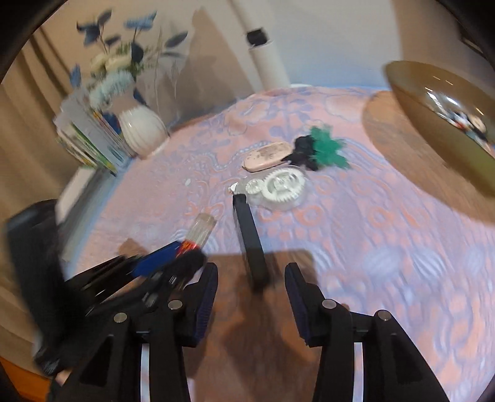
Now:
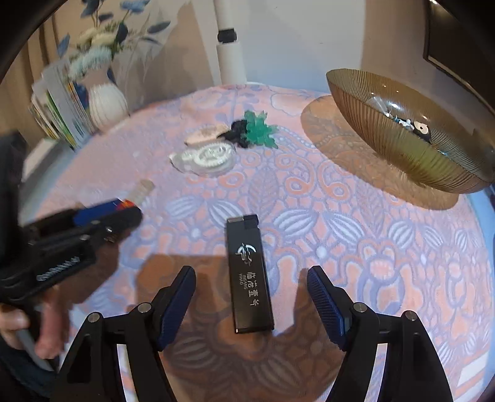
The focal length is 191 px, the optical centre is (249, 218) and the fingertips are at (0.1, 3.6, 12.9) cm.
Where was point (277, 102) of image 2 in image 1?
[332, 107]
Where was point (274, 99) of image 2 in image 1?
[329, 103]
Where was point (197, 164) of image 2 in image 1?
[268, 199]
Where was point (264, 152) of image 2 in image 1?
[337, 174]
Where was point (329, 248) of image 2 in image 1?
[415, 288]
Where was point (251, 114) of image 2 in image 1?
[317, 131]
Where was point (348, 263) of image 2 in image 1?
[430, 303]
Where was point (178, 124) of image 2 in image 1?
[227, 142]
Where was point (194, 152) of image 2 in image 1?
[260, 183]
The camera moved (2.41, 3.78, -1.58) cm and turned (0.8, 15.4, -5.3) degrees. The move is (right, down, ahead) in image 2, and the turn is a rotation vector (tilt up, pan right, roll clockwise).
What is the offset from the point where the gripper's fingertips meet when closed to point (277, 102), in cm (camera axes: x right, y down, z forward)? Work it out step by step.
Same point in image 1: (332, 107)
Lens distortion: large, but it mostly cancels out here
With the camera's turn undone = (332, 107) rotated by (-0.8, -15.4, 5.3) degrees = (284, 124)
Parallax in y = 124 - 102 = 22 px
Pixels from centre = 124 - 218 = -94 px
Depth = (focal length * move down - pixels from centre * move ahead) / parallax = (191 * 3.78 - (-94) * (-1.58)) / 22 = (721.98 - 148.52) / 22 = 573.46 / 22 = 26.1 cm
Right of the camera: about 4.4 cm
Down from the camera: about -18.4 cm
From the fingertips = (right, down, depth) - fingertips = (4.4, -18.4, 26.1) - (0.1, 3.6, 12.9) = (4.3, -22.0, 13.2) cm
Between the fingers? no
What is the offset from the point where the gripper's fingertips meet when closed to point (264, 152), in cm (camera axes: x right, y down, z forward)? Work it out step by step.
Same point in image 1: (337, 174)
Lens distortion: small
With the camera's turn undone = (337, 174) rotated by (-0.8, -15.4, 5.3) degrees = (283, 186)
Parallax in y = 186 - 152 = 34 px
Pixels from centre = 186 - 218 = -32 px
Depth = (focal length * move down - pixels from centre * move ahead) / parallax = (191 * 3.78 - (-32) * (-1.58)) / 34 = (721.98 - 50.56) / 34 = 671.42 / 34 = 19.7 cm
Right of the camera: about 1.5 cm
Down from the camera: about -7.2 cm
From the fingertips = (right, down, depth) - fingertips = (1.5, -7.2, 19.7) - (0.1, 3.6, 12.9) = (1.4, -10.8, 6.8) cm
Between the fingers? no
